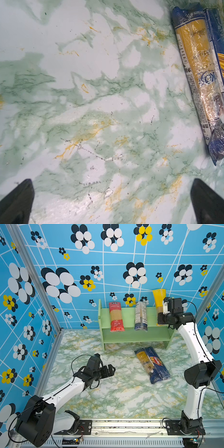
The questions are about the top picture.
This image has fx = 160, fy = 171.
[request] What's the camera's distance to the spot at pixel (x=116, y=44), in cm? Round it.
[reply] About 21 cm
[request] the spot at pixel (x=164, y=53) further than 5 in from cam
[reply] Yes
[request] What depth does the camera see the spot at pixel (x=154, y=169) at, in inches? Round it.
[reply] About 10 in
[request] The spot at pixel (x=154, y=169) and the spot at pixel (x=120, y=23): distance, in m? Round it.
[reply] About 0.20 m
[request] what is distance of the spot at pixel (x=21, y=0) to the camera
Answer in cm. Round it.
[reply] About 15 cm
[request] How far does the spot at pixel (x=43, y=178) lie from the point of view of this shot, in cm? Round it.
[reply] About 16 cm
